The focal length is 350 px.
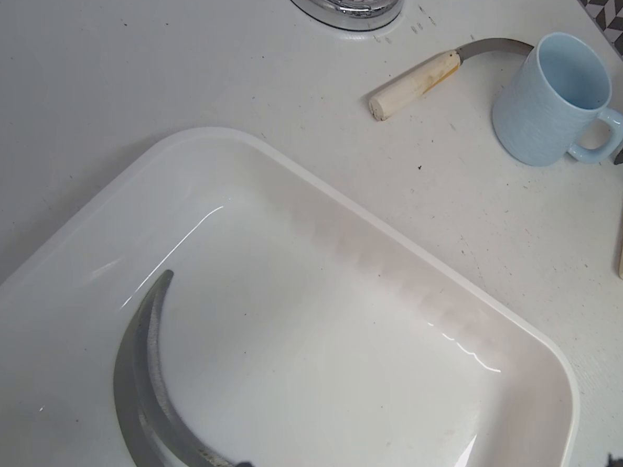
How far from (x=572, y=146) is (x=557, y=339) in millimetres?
213

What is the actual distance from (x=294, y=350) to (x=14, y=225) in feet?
0.704

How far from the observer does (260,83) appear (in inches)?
14.91

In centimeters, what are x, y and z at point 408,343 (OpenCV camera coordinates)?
(8.6, 9.2, 29.6)

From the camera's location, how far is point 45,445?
0.274m

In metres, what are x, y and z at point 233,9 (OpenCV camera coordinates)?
(-0.067, -0.206, 0.406)

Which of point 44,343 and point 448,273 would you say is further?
point 44,343

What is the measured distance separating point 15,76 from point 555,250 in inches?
19.76

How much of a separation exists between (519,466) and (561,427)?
48 mm

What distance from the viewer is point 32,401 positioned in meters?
0.284

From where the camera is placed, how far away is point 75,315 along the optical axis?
30.1cm

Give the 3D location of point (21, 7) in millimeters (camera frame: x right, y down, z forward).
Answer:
(-224, -170, 390)

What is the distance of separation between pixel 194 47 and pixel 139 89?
63mm

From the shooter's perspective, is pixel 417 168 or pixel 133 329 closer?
pixel 133 329

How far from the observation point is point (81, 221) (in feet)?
0.850

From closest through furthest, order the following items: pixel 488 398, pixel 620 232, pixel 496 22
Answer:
1. pixel 488 398
2. pixel 620 232
3. pixel 496 22

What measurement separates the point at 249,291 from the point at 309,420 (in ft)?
0.353

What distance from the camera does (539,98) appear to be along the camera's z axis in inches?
12.29

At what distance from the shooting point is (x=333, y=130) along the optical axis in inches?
14.45

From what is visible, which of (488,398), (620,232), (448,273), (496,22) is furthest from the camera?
(496,22)

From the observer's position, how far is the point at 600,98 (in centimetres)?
30.7

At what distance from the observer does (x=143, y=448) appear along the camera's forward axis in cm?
27.1
